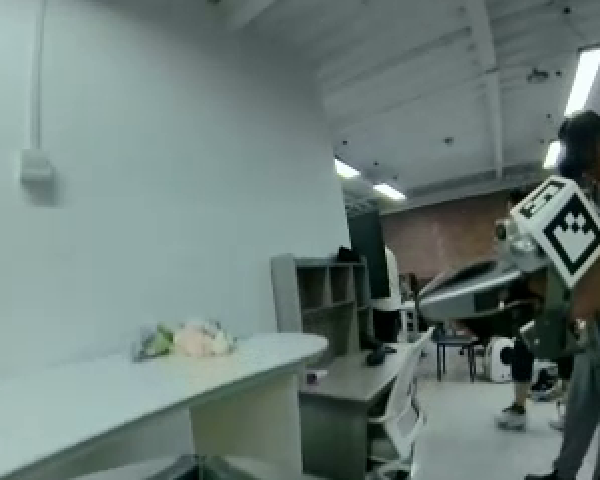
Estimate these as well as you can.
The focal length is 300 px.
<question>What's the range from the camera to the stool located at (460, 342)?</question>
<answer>Approximately 3.059 meters.</answer>
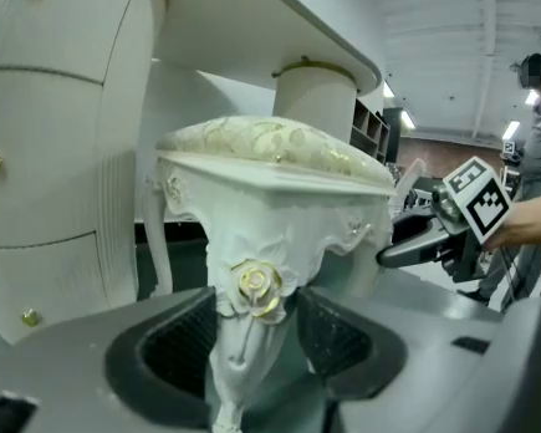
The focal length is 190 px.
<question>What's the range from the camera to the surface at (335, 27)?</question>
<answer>Approximately 0.306 meters.</answer>
